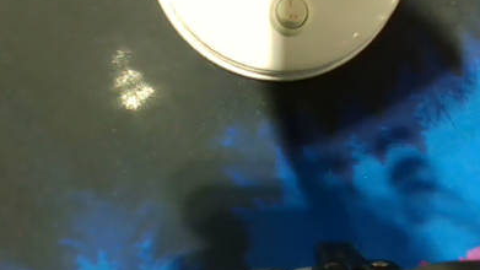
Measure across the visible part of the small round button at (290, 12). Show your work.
Actual span: about 1.6 cm
Endpoints: (276, 12), (307, 12)
Span in pixels = 307 - 276 = 31 px
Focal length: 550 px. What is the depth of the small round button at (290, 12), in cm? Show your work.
Depth = focal length * actual span / span in pixels = 550 * 1.6 / 31 = 28.4 cm
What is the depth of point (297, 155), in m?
0.314
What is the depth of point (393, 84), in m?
0.321
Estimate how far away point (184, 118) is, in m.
0.306
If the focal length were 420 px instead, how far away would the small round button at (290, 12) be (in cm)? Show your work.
Depth = focal length * actual span / span in pixels = 420 * 1.6 / 31 = 21.7 cm
